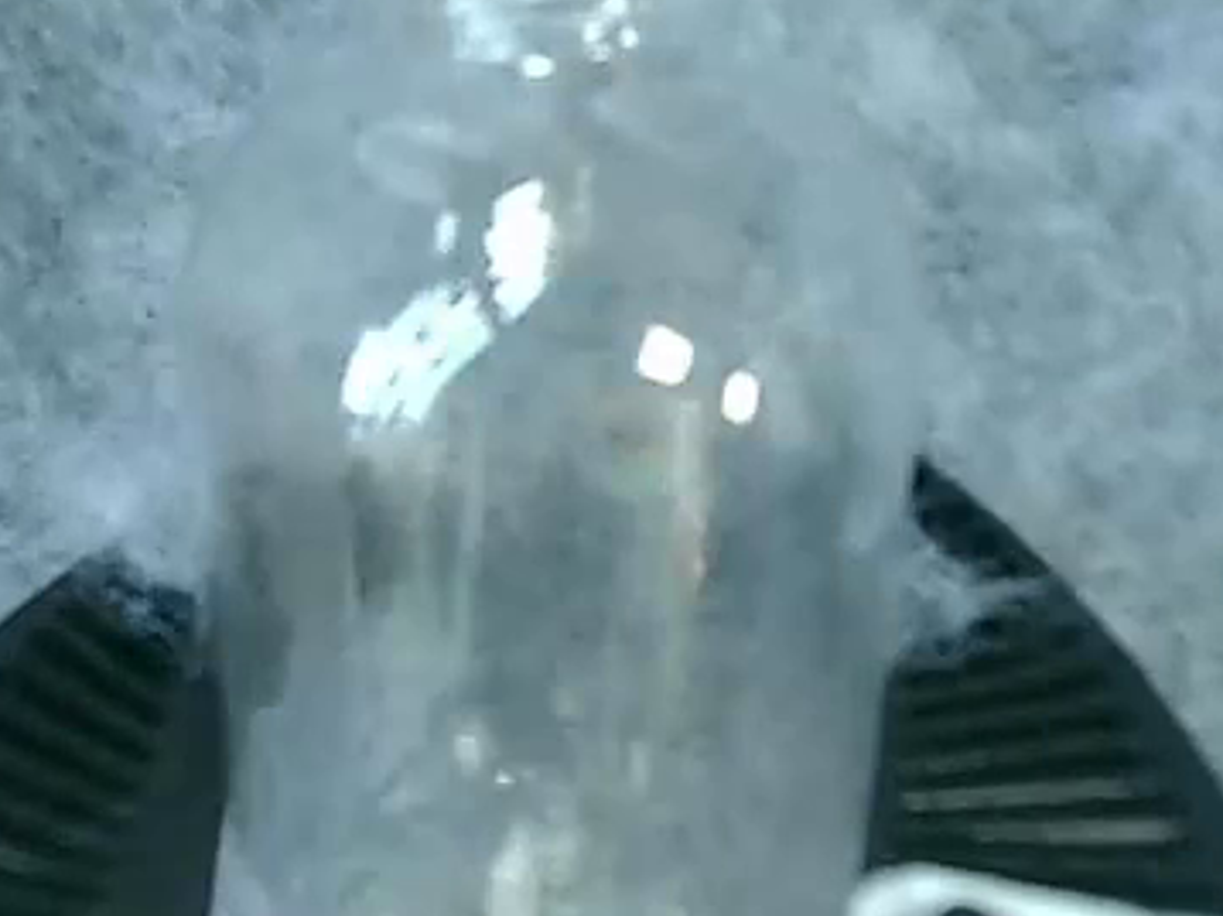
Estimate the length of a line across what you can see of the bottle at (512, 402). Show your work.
True size ≈ 5.1 cm
Edge pixels: (204, 407), (917, 396)
Apparent size = √((917 - 204)² + (407 - 396)²) = 713 px
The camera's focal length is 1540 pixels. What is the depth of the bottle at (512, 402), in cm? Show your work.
Depth = focal length · true size / apparent size = 1540 · 5.1 / 713 = 11.0 cm
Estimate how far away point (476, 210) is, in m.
0.11
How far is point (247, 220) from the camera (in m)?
0.11
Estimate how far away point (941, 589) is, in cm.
10.6
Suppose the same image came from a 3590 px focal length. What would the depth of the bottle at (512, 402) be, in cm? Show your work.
Depth = focal length · true size / apparent size = 3590 · 5.1 / 713 = 25.7 cm
